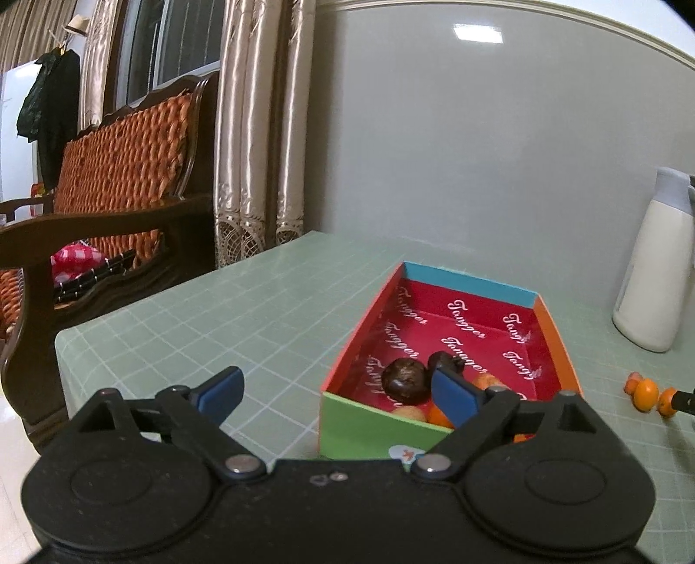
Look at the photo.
Find an open cardboard box. Give the pixel, then the depth in cm.
x=469, y=284, 35.3 cm
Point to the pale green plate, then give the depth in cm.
not in the image
Can the camera see the wooden chair right now? Return a boolean.
true
